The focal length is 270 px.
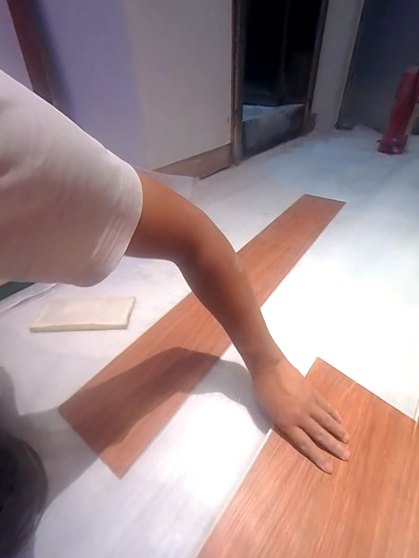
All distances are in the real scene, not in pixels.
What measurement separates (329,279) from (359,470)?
535 mm

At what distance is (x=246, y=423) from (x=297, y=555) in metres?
0.168

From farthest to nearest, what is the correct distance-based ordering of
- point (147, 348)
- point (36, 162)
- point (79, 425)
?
point (147, 348) → point (79, 425) → point (36, 162)

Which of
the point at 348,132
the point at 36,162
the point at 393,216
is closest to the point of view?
the point at 36,162

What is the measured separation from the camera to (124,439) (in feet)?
1.517

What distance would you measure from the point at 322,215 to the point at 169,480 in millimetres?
943

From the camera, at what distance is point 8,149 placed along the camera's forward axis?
0.163m

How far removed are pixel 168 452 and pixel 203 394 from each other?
0.352 ft

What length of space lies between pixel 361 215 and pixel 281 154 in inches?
37.71

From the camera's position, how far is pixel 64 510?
1.247 feet

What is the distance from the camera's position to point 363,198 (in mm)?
1039

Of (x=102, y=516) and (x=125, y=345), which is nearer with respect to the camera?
(x=102, y=516)

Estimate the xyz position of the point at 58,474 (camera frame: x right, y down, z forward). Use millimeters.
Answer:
(-232, 302, 416)

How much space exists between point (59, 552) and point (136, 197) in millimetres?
455

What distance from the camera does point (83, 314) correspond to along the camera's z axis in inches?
25.92

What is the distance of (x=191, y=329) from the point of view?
0.634m

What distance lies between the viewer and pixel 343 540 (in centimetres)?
34.8

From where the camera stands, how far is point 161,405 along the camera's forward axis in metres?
0.503

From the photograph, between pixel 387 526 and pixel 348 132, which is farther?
pixel 348 132

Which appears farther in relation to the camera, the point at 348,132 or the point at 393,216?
the point at 348,132

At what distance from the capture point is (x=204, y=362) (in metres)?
0.560

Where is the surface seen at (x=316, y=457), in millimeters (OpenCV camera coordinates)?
(158, 265, 401)

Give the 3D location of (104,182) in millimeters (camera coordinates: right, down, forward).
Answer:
(-88, -81, 227)
